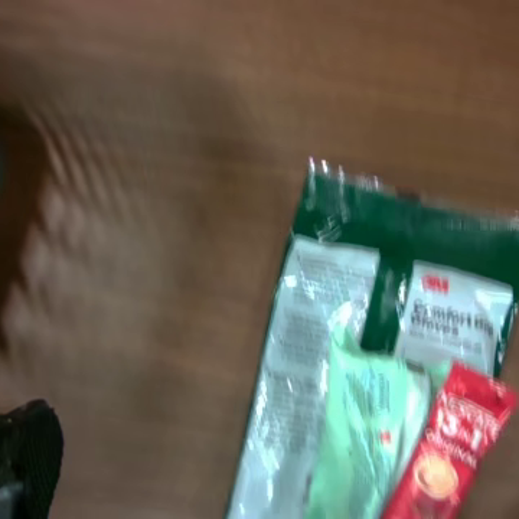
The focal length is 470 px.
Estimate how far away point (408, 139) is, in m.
0.30
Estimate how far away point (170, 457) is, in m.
0.26
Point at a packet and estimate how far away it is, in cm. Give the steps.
Pixel: (475, 402)
Opposite edges: (421, 440), (475, 469)
Size in the image = √((475 - 421)² + (469 - 440)²) = 61 px
Physical size ≈ 2.7 cm
Distance = focal length · physical size / size in the image = 470 · 2.7 / 61 = 20.8 cm
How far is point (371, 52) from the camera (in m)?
0.32
